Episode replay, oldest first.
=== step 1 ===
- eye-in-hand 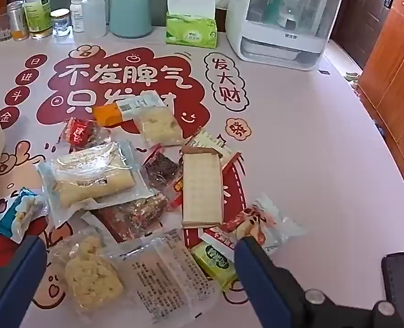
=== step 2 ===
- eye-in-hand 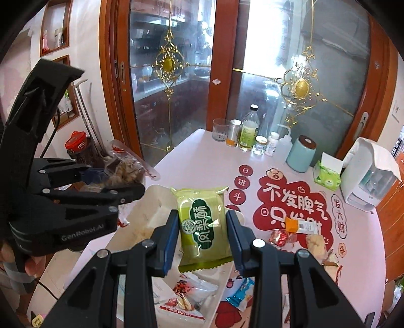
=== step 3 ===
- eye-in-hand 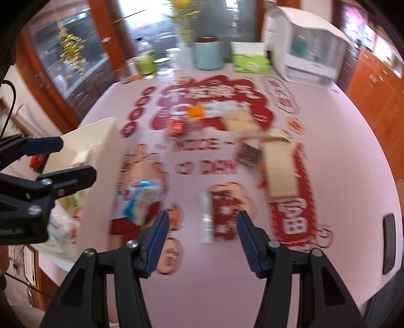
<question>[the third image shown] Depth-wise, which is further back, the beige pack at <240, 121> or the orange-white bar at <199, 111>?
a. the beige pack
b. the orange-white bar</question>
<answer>b.</answer>
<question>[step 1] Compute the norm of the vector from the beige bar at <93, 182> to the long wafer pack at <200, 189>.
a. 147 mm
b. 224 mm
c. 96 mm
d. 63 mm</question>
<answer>a.</answer>
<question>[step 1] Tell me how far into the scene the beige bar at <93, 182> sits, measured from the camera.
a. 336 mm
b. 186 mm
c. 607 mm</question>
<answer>a.</answer>
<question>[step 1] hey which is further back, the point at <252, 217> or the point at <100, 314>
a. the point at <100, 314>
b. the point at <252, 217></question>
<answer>b.</answer>
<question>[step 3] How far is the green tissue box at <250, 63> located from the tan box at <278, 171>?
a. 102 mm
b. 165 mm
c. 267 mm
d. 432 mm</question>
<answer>d.</answer>
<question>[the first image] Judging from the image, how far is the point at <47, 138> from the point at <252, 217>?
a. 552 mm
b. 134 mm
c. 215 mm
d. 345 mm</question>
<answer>d.</answer>
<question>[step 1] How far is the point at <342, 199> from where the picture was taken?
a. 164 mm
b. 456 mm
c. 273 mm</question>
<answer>b.</answer>
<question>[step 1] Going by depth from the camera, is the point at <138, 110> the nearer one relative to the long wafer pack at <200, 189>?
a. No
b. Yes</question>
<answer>a.</answer>
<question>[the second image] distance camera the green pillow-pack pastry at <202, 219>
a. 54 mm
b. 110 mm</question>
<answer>b.</answer>
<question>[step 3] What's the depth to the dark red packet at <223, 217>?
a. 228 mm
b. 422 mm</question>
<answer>a.</answer>
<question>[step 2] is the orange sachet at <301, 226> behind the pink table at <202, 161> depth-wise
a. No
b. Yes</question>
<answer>a.</answer>
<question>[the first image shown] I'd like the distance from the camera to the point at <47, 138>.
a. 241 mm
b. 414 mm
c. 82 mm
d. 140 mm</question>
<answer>b.</answer>
